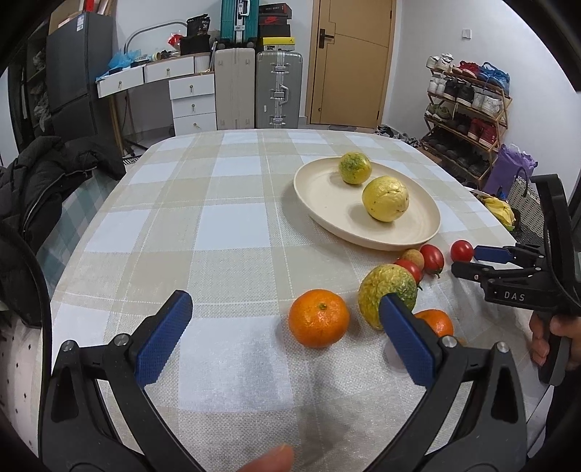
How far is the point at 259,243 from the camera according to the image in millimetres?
259

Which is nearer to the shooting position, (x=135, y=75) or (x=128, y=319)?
(x=128, y=319)

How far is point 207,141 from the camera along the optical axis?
52.8 cm

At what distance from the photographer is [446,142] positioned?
5.064 feet

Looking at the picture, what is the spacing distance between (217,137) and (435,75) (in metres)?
2.053

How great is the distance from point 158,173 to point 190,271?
0.282m

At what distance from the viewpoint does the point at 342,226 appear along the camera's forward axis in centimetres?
28.1

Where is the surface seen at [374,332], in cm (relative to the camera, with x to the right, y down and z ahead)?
(8.2, 9.6, 17.6)

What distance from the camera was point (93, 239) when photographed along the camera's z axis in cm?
24.4

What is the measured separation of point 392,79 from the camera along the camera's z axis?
2310 mm

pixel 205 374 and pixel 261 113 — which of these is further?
pixel 261 113

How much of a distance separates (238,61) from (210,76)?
0.934 feet

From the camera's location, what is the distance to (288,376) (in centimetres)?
14.7

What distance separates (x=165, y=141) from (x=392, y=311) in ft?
2.196

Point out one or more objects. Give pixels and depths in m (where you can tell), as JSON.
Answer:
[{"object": "tangerine", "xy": [319, 318], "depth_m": 0.153}, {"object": "yellow fruit", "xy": [384, 199], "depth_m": 0.266}, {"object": "lone tomato", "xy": [462, 250], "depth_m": 0.230}, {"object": "yellow-green fruit", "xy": [354, 168], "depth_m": 0.342}, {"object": "checked cloth", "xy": [232, 225], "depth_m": 0.281}, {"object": "dark jacket", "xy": [43, 189]}]

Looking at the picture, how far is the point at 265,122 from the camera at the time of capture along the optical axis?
6.374 ft

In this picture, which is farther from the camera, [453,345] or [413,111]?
[413,111]

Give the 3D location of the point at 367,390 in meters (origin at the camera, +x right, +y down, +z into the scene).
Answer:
(0.066, 0.130, 0.135)
